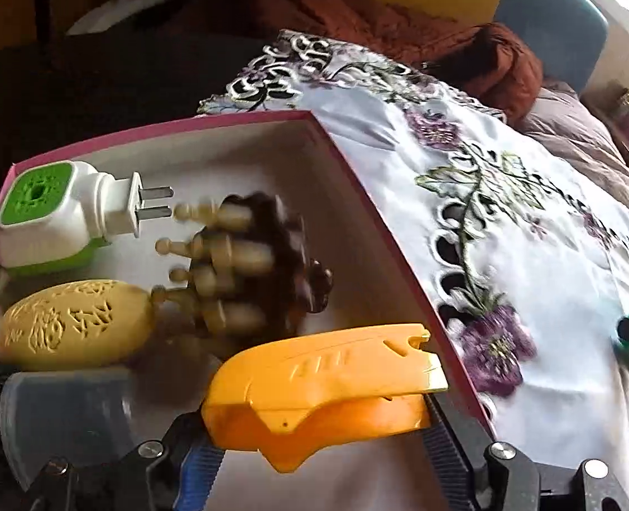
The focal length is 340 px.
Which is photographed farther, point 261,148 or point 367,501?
point 261,148

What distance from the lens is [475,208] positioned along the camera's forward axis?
0.234m

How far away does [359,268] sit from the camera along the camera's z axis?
171mm

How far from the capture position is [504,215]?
24.0 cm

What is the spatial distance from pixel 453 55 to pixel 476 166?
0.407 m

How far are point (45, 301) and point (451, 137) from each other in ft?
1.067

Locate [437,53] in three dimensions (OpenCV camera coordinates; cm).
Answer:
(21.6, -37.2, 51.6)

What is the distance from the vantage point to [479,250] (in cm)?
20.8

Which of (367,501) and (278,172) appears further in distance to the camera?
(278,172)

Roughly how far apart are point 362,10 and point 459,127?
46.1 cm

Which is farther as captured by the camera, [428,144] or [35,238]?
[428,144]

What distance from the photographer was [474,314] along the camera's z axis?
6.97 inches

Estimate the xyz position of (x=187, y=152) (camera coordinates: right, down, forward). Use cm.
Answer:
(-7.3, -6.1, 18.4)

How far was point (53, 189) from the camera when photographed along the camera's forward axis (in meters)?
0.115

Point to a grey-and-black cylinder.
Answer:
[49, 425]

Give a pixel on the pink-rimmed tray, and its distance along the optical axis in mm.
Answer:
[155, 132], 169 mm

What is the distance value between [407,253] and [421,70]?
0.466m

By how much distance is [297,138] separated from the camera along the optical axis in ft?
0.662

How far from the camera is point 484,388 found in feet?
0.496
